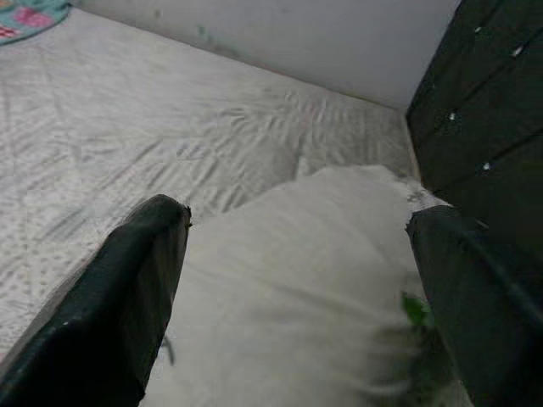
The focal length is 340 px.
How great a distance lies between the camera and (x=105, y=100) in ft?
2.777

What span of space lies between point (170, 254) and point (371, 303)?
31.5 cm

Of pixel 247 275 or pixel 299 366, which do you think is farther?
pixel 247 275

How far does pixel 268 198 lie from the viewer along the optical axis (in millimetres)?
504

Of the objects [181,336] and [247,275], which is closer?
[181,336]

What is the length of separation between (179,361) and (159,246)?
25.3 centimetres

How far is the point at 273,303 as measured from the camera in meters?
0.332

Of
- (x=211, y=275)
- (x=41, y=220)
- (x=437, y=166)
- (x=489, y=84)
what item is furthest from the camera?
(x=437, y=166)

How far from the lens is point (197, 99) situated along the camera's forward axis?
0.963m

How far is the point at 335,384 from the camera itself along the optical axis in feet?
0.984

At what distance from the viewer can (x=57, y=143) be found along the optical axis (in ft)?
2.219

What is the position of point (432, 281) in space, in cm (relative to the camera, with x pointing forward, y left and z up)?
(9.2, -4.3, -2.2)

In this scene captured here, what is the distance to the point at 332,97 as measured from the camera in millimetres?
1200

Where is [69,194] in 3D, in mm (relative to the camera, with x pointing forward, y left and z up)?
(580, 337, 8)

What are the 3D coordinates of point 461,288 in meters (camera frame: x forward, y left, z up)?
(0.077, -0.042, -0.020)

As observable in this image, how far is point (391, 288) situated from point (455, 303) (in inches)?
12.54

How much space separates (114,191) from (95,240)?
118 mm

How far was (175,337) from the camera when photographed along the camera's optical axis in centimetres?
30.4

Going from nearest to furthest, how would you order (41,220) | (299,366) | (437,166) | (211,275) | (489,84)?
(299,366)
(211,275)
(41,220)
(489,84)
(437,166)

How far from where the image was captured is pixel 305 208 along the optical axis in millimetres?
462

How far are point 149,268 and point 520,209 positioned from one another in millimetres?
579

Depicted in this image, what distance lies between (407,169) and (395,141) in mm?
148

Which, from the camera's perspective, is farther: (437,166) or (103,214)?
(437,166)
